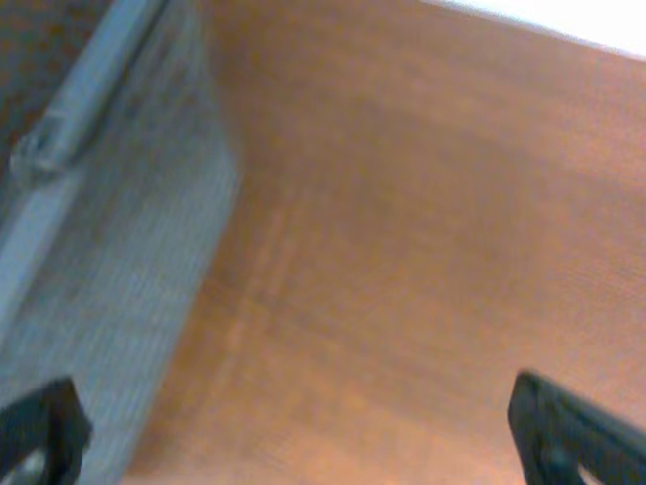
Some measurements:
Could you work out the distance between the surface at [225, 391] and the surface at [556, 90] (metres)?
0.422 m.

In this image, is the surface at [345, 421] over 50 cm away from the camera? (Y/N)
N.

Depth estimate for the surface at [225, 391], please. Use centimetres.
38.2 cm.

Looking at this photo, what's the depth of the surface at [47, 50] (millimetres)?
395 mm.

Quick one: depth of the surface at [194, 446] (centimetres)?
37.2 cm.

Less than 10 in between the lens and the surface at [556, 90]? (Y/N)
N.

